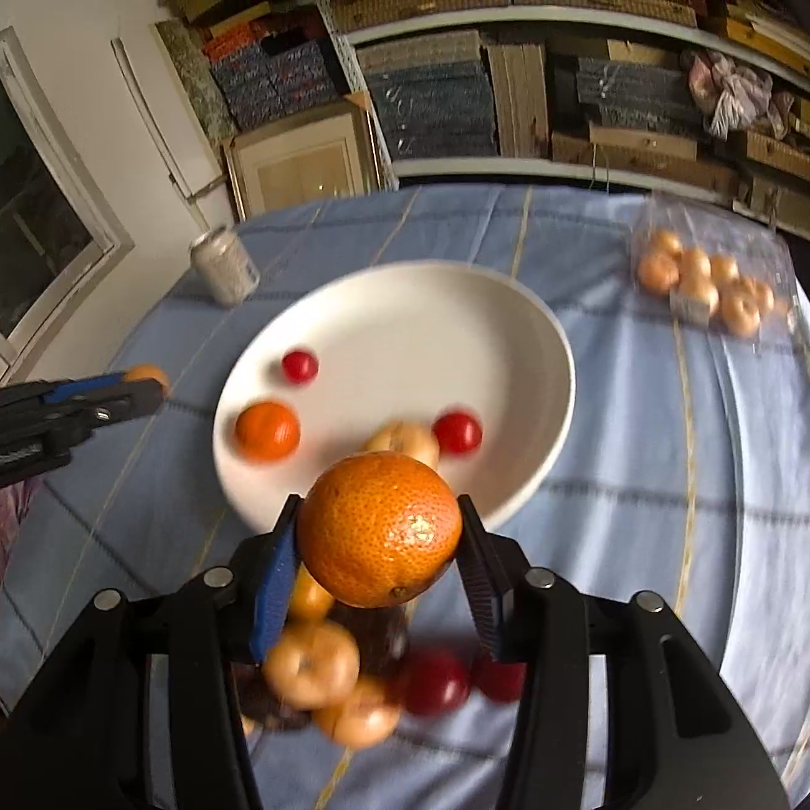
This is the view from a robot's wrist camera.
Can you tell me whether the orange at pixel (377, 524) or the small red tomato at pixel (457, 431) is smaller in real life?

the small red tomato

From the white plate at pixel (405, 338), in which camera directions and by how much does the tan fruit at pixel (312, 668) lie? Left/right, up/down, forward/back please. Report lengths in centimeters. No need to be exact.

left by 5 centimetres, down by 17 centimetres and back by 17 centimetres

The white plate at pixel (405, 338) doesn't move. Which direction in the frame, up or down, does the orange at pixel (377, 524) have to travel to reach it?

up

For the small red tomato at pixel (457, 431) to reach the location of the tan fruit at pixel (312, 668), what distances along the camera's left/right, up/down and forward/back are needed? Report lengths in centimeters. No need to be exact.

left by 7 centimetres, down by 10 centimetres and back by 7 centimetres

Would carrying the orange at pixel (377, 524) to the tan fruit at pixel (312, 668) move it farther from the camera or closer to the camera?

farther

